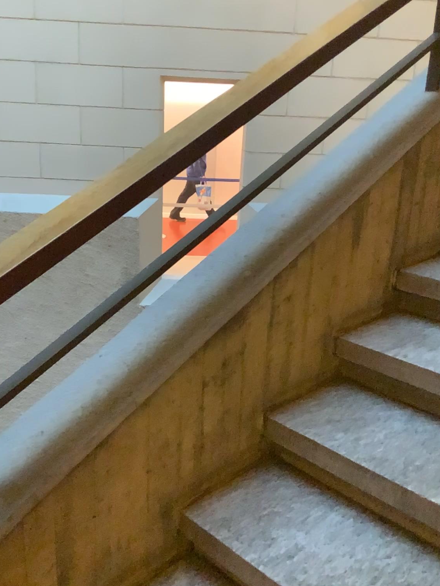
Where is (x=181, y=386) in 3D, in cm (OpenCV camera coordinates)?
(-9, 22, 148)

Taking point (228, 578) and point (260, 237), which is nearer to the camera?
point (228, 578)

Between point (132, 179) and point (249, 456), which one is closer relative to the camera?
point (132, 179)

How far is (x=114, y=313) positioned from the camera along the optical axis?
1560mm

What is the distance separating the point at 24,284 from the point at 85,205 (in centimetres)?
21

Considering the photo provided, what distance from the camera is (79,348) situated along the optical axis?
1397mm

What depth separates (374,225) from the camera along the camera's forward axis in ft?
6.35

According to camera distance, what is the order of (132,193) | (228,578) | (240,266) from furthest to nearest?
(240,266)
(228,578)
(132,193)

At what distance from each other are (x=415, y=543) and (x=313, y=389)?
0.53 m

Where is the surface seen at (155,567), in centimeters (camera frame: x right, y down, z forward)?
(-16, 69, 155)

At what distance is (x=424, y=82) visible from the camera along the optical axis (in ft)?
7.37

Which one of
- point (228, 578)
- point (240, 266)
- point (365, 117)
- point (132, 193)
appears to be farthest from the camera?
point (365, 117)

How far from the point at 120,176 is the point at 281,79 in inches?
20.9

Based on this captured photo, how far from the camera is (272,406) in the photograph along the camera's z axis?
1.75 meters

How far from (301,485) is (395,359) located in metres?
0.45

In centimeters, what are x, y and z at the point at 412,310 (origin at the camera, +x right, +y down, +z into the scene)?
(64, 6, 206)

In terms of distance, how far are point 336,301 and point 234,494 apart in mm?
647

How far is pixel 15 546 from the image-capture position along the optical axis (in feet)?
4.04

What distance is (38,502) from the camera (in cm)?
124

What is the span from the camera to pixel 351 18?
1.75m

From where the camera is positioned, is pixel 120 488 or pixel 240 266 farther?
pixel 240 266

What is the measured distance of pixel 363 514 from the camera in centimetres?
156

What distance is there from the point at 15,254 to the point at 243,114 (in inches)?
25.4
